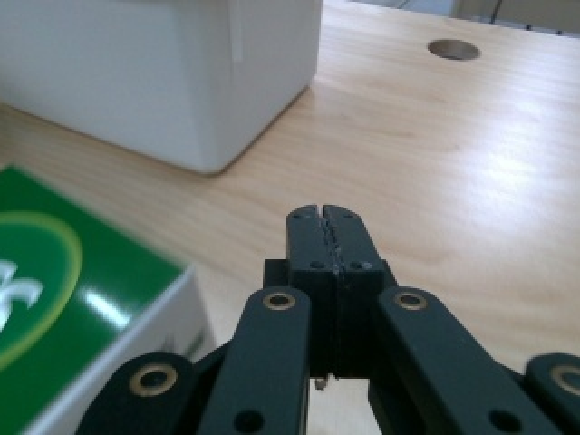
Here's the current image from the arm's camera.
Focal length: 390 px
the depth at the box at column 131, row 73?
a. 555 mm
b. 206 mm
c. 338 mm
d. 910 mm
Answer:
b
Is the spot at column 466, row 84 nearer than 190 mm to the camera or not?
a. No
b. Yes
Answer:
a
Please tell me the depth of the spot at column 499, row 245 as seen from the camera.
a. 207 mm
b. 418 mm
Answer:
a
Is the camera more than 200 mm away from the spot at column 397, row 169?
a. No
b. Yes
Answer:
b
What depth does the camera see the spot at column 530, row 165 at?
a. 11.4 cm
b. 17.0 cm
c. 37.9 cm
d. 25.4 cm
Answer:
d
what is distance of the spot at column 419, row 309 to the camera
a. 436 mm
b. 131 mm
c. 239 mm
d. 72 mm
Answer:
d
